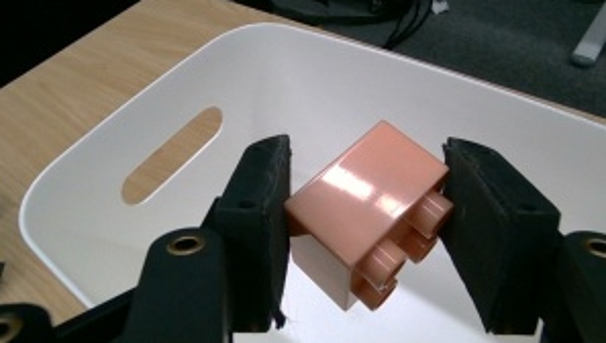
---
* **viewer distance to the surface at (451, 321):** 29 centimetres.
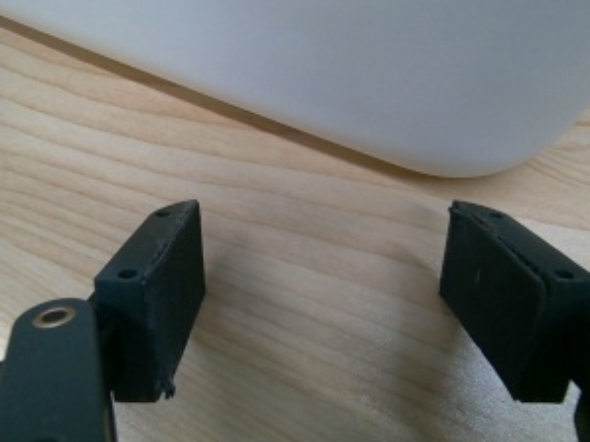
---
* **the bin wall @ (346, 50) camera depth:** 9 centimetres.
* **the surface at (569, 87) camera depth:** 8 centimetres.
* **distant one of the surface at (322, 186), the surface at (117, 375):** The surface at (322, 186).
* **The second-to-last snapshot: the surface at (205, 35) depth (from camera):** 55 centimetres.
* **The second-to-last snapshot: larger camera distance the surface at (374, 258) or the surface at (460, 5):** The surface at (460, 5).
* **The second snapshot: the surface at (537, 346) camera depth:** 6 centimetres.
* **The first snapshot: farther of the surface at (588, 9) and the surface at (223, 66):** The surface at (588, 9).
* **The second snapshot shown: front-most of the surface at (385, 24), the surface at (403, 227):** The surface at (385, 24).
